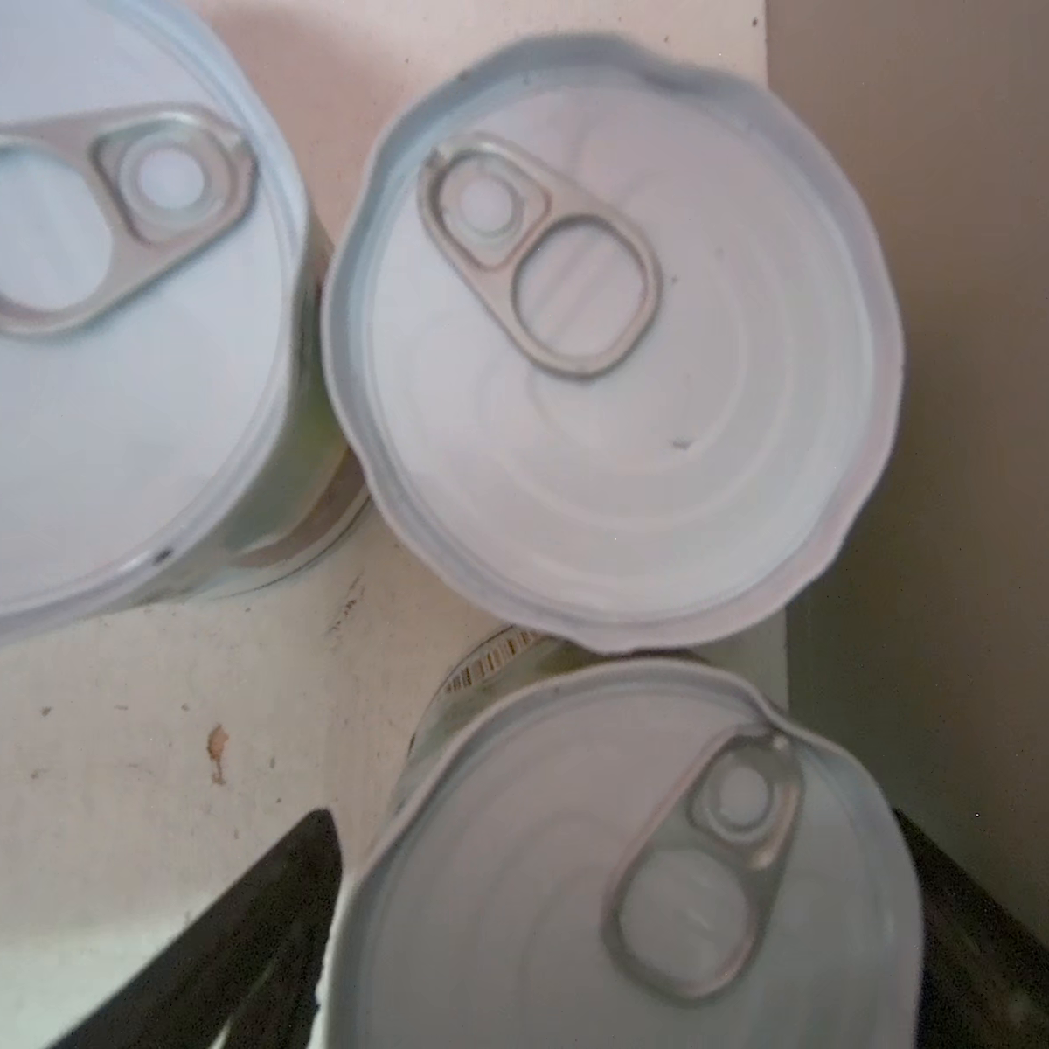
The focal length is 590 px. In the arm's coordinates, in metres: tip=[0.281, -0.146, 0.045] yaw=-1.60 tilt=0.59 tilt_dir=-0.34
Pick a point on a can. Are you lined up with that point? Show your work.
Can: pixel (615, 340)
Going straight down, the gripper lands at: (589, 854)
Gap right in the picture: about -0.002 m
Gap up in the picture: about 0.070 m
Picture right, in the arm's axes = (cos(yaw), sin(yaw)) = (cos(-1.60), sin(-1.60)) = (-0.029, -1.000)
Picture up, in the arm's axes = (-sin(yaw), cos(yaw)) = (1.000, -0.029)
Move = gap right * picture right + gap up * picture up = -0.002 * (-0.029, -1.000) + 0.070 * (1.000, -0.029) = (0.070, 0.000) m
Target = tip + move = (0.281, -0.146) + (0.070, 0.000) = (0.351, -0.146) m
Length of the move = sqrt(0.070^2 + 0.000^2) = 0.070 m
Lined up (within 0.02 m)? 0.070 >= 0.02, so no
